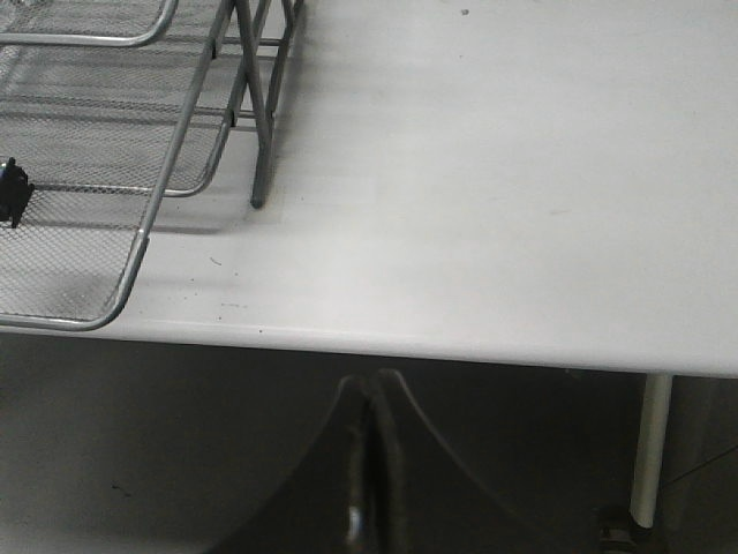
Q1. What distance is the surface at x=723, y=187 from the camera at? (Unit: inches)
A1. 18 in

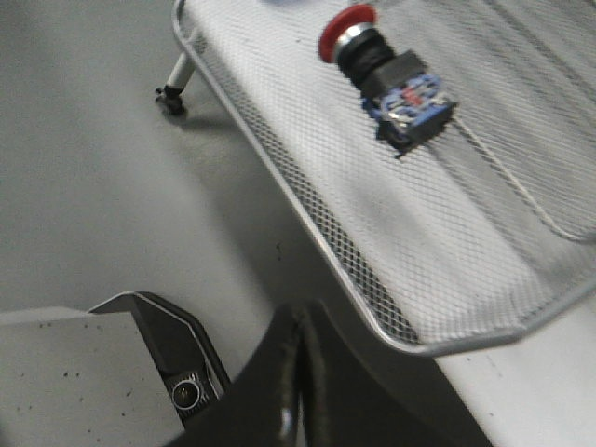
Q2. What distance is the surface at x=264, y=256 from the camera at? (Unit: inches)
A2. 42 in

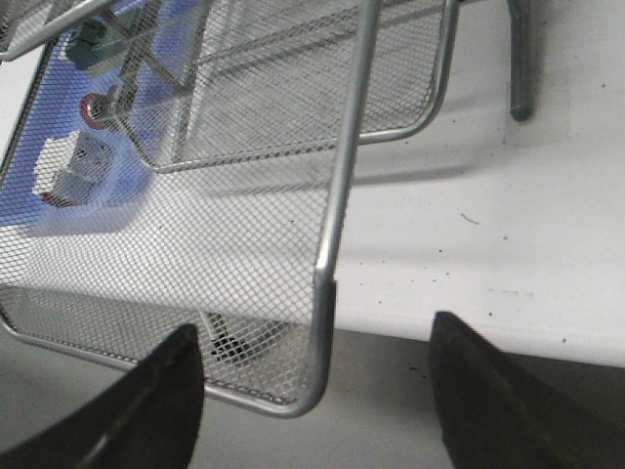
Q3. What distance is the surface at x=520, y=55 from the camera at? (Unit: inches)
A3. 10 in

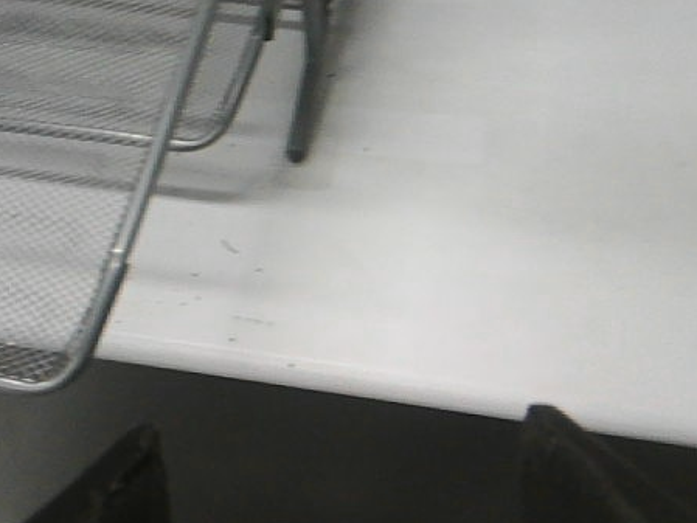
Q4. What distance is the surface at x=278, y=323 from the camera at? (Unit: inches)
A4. 14 in

